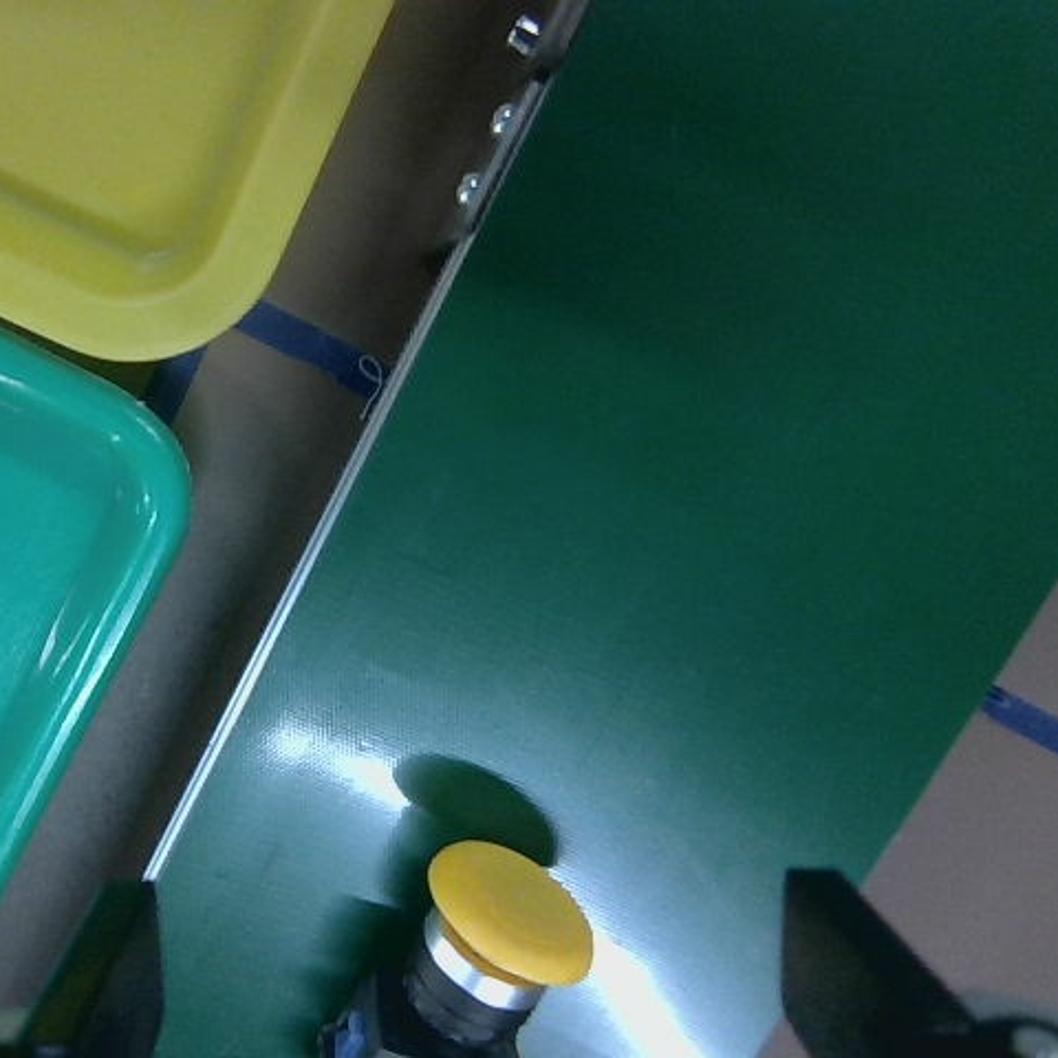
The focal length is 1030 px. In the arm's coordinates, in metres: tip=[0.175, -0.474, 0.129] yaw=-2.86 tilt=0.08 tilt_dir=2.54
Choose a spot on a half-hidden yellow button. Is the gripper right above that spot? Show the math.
Half-hidden yellow button: pixel (512, 915)
Going straight down, the gripper lands at: (426, 742)
Offset right in the image ≈ 0.016 m
Offset up in the image ≈ -0.034 m
Image right, in the arm's axes = (cos(yaw), sin(yaw)) = (cos(-2.86), sin(-2.86)) = (-0.961, -0.278)
Image up, in the arm's axes = (-sin(yaw), cos(yaw)) = (0.278, -0.961)
Move = offset right · image right + offset up · image up = 0.016 · (-0.961, -0.278) + (-0.034) · (0.278, -0.961) = (-0.025, 0.028) m
Target = tip + move = (0.175, -0.474) + (-0.025, 0.028) = (0.150, -0.446) m
Distance to move = √((-0.025)² + 0.028²) = 0.038 m
Lined up (within 0.02 m)? 0.038 ≥ 0.02, so no
